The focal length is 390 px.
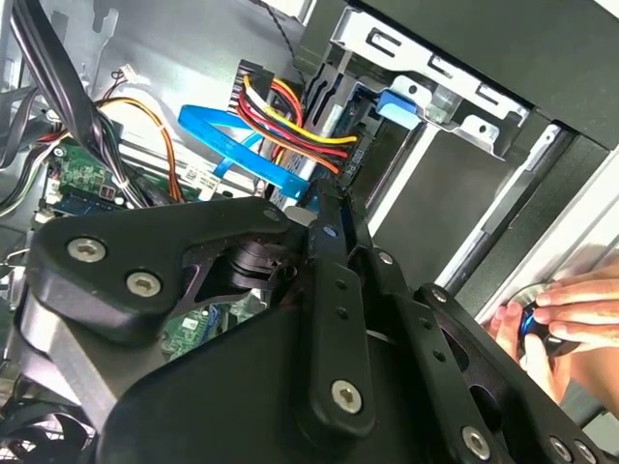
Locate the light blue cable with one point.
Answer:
[238,154]

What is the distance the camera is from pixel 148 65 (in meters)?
0.27

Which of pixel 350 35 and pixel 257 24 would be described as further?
pixel 257 24

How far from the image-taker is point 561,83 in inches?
5.42

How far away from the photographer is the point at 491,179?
7.39 inches

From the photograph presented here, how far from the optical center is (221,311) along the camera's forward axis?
348mm

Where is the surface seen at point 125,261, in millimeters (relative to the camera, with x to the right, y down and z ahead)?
(-34, 6, 71)

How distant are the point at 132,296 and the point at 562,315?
0.42m

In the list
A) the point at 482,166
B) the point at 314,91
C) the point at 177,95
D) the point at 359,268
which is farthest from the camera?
the point at 177,95

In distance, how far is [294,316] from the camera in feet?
0.28

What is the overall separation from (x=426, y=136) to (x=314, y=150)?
0.05 m

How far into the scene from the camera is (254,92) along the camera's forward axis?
16.2 centimetres

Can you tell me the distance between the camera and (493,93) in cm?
14.0

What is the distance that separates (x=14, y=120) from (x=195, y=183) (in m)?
0.10

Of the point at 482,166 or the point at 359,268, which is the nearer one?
the point at 359,268

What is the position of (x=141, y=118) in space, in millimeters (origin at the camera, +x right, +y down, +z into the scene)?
(-123, -83, 284)

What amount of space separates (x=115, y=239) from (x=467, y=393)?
0.247 feet

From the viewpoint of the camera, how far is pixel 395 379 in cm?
8.0
